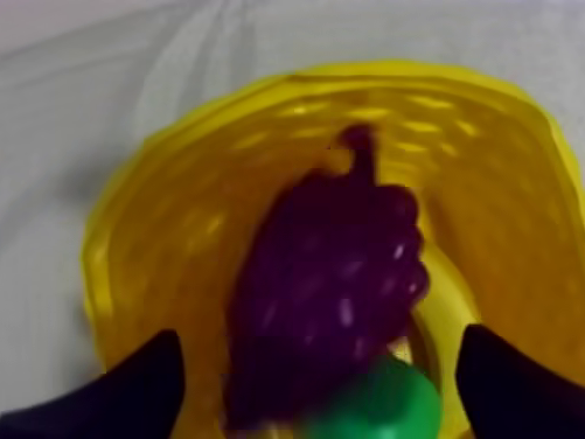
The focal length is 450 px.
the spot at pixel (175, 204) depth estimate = 0.184 m
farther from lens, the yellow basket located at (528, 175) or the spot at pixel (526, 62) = The spot at pixel (526, 62)
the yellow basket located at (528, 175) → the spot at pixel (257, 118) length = 0.113 m
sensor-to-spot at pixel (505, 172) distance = 0.180 m
